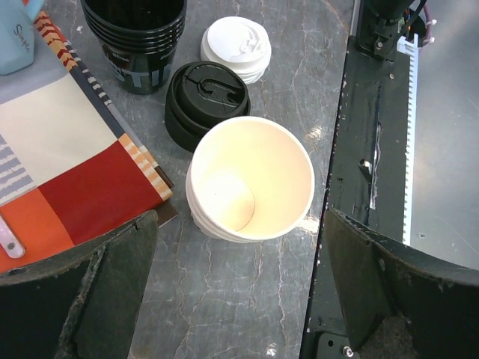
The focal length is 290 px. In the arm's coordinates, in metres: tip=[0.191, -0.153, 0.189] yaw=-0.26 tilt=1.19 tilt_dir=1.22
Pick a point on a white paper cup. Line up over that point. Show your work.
White paper cup: pixel (250, 179)
Spot straight below the gripper: (227, 228)
Offset right in the picture: about 0.031 m
Offset up in the picture: about 0.055 m
Picture right, in the arm's axes = (cos(yaw), sin(yaw)) = (cos(-0.26), sin(-0.26)) = (0.966, -0.257)
Picture up, in the arm's axes = (-sin(yaw), cos(yaw)) = (0.257, 0.966)
Move = offset right * picture right + offset up * picture up = 0.031 * (0.966, -0.257) + 0.055 * (0.257, 0.966) = (0.044, 0.045) m
Target = tip + move = (0.191, -0.153) + (0.044, 0.045) = (0.235, -0.108) m
Distance to move = sqrt(0.044^2 + 0.045^2) = 0.063 m
Lined up to begin with (within 0.02 m)? 0.063 >= 0.02, so no
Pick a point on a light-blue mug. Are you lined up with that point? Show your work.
Light-blue mug: pixel (17, 16)
Spot straight below the gripper: (227, 228)
Offset right in the picture: about -0.190 m
Offset up in the picture: about 0.199 m
Picture right, in the arm's axes = (cos(yaw), sin(yaw)) = (cos(-0.26), sin(-0.26)) = (0.966, -0.257)
Picture up, in the arm's axes = (-sin(yaw), cos(yaw)) = (0.257, 0.966)
Move = offset right * picture right + offset up * picture up = -0.190 * (0.966, -0.257) + 0.199 * (0.257, 0.966) = (-0.132, 0.241) m
Target = tip + move = (0.191, -0.153) + (-0.132, 0.241) = (0.059, 0.088) m
Distance to move = sqrt((-0.132)^2 + 0.241^2) = 0.275 m
Lined up (within 0.02 m)? 0.275 >= 0.02, so no
